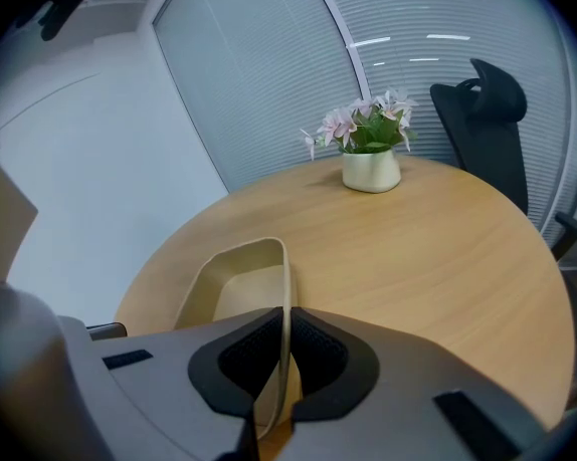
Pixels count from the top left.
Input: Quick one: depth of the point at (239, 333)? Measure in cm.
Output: 6.7 cm
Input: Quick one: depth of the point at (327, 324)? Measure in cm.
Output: 7.7 cm
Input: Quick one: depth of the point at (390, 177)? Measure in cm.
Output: 23.1 cm
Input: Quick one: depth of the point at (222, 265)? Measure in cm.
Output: 17.5 cm
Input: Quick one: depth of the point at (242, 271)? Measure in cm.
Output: 18.2 cm
